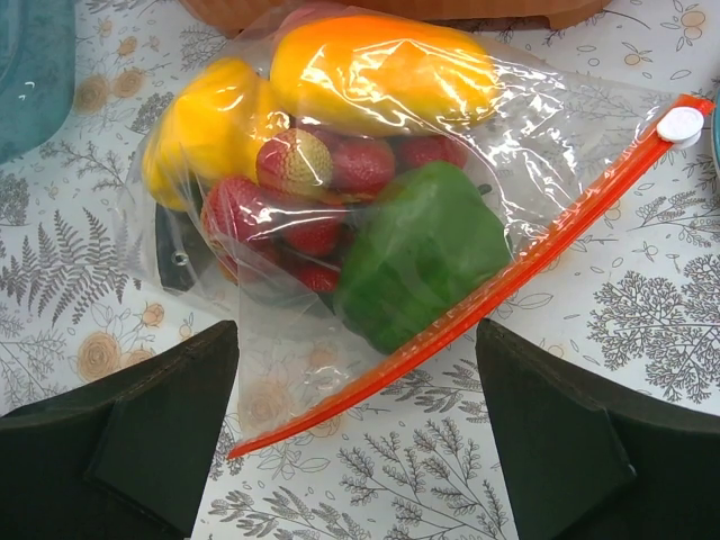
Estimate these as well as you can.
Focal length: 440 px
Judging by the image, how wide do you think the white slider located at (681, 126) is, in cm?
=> Looks like 1.6 centimeters.
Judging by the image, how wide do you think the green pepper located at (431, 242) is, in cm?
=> Looks like 5.7 centimeters.
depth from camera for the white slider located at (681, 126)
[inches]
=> It's roughly 7.0 inches from the lens.
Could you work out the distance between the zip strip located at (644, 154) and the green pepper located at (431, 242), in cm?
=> Close to 9.5 centimeters.
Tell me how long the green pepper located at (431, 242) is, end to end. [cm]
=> About 8.7 centimeters.
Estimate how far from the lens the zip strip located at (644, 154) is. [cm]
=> Close to 18.2 centimeters.
